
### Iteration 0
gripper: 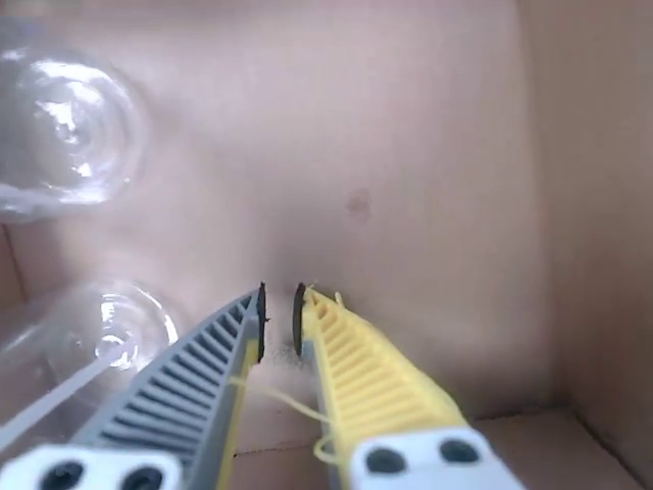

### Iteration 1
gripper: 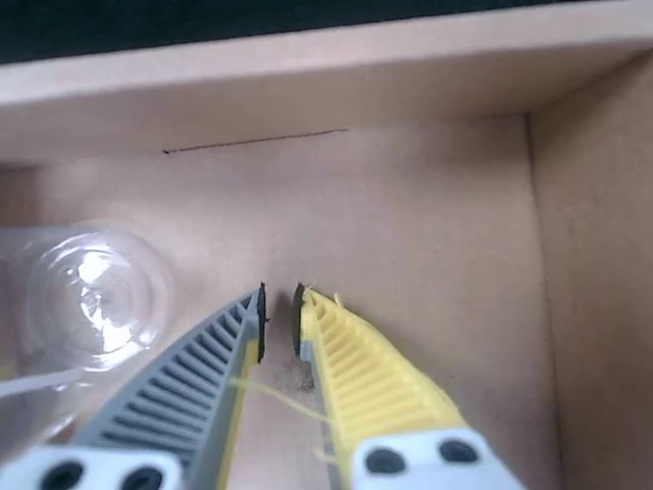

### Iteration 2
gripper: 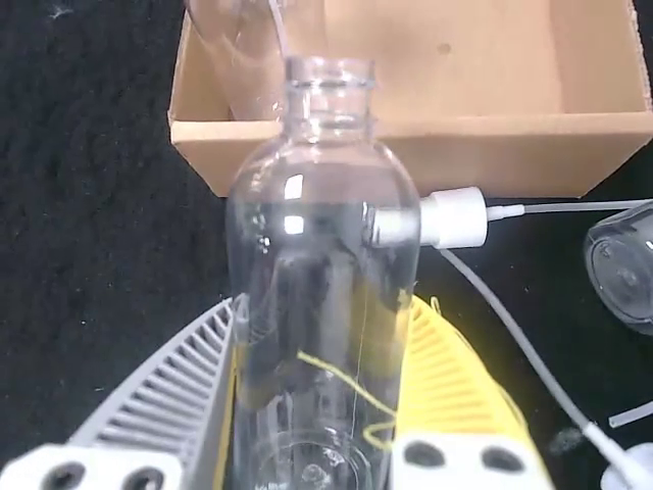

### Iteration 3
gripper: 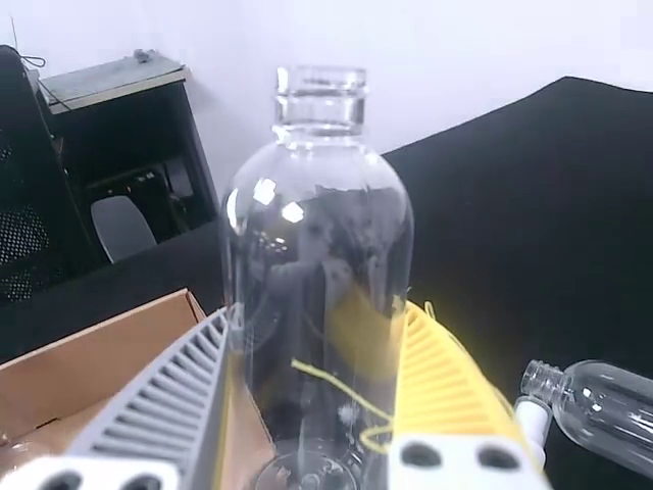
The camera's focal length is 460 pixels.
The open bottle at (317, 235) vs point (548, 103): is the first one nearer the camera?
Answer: yes
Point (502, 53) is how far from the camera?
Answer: 75 centimetres
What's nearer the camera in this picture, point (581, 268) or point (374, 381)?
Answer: point (374, 381)
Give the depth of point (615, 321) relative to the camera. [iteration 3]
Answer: 31 centimetres
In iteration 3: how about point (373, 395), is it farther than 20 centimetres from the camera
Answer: no
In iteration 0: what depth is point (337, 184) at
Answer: 13 centimetres
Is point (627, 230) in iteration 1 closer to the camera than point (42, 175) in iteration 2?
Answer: yes
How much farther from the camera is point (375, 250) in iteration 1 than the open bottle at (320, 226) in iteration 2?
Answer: 4 centimetres
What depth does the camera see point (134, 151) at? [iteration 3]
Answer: 137 centimetres
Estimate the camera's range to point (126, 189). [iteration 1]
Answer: 13 centimetres
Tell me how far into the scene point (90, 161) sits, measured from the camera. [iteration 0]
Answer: 13 centimetres
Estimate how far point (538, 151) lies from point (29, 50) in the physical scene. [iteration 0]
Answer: 14 centimetres
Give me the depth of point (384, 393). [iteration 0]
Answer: 9 centimetres
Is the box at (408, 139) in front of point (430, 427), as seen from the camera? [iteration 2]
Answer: no
